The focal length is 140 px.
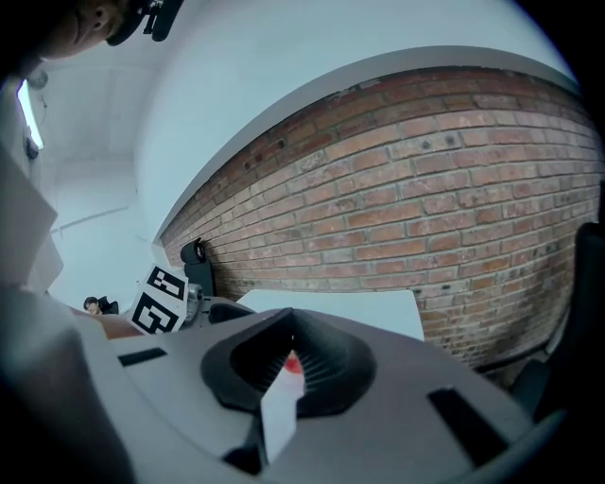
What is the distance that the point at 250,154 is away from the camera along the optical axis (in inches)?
20.84

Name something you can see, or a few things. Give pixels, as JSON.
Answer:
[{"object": "apple", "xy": [294, 364]}]

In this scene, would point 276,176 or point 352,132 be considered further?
point 276,176

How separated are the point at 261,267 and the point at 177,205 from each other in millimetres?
733

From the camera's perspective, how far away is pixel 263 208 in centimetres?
58.8

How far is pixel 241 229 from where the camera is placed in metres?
0.687

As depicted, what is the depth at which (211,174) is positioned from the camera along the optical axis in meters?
0.597

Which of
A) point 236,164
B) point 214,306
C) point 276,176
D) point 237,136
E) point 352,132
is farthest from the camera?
point 236,164

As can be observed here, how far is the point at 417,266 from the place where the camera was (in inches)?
15.10

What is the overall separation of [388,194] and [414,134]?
194 mm

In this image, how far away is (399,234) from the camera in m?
0.388

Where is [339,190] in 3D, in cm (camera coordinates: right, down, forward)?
(12.2, -16.1, 43.3)

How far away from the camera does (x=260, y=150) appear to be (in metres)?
0.507

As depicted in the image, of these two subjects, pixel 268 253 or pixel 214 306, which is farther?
pixel 268 253

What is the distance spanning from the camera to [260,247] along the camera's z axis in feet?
2.176

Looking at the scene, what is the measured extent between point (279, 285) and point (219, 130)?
27.88 inches

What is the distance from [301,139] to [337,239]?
1.213ft

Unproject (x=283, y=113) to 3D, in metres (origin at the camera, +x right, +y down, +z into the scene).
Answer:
(-0.057, -0.395, 0.356)
